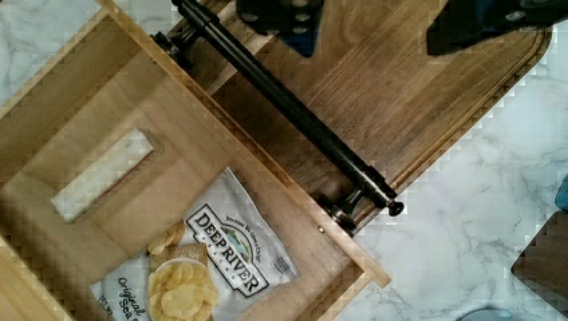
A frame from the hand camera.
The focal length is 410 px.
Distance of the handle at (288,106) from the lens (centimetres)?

38.8cm

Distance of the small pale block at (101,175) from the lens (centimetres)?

41.8cm

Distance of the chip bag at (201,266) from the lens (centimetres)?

40.1cm

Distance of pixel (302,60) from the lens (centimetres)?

46.2cm

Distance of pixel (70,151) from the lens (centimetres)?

45.8cm

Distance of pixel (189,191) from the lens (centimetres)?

44.6cm

